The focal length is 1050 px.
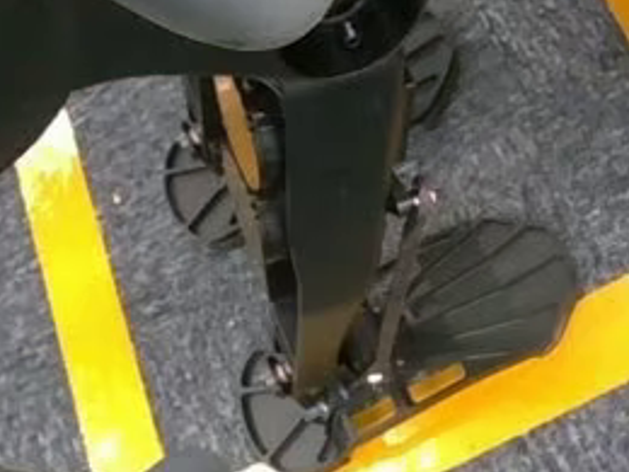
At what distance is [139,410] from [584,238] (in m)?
0.434

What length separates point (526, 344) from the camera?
31.39 inches

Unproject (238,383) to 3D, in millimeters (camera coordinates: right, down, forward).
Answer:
(-68, 133, 935)

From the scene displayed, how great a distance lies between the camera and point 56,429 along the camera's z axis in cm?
100.4

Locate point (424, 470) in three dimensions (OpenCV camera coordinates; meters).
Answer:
(0.088, 0.186, 0.821)

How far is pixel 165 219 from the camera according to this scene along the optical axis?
102.3 centimetres

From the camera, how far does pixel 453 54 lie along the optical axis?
36.34 inches

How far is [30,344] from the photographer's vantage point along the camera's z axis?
3.441 ft

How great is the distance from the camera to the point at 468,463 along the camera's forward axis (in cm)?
80.8

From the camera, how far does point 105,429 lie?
3.215 ft

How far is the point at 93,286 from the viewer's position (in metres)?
1.037

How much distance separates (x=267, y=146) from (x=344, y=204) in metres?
0.061

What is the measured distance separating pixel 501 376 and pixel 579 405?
66 mm

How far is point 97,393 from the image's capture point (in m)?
0.996

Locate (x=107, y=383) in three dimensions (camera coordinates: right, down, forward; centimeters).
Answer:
(-19.6, 14.1, 99.5)
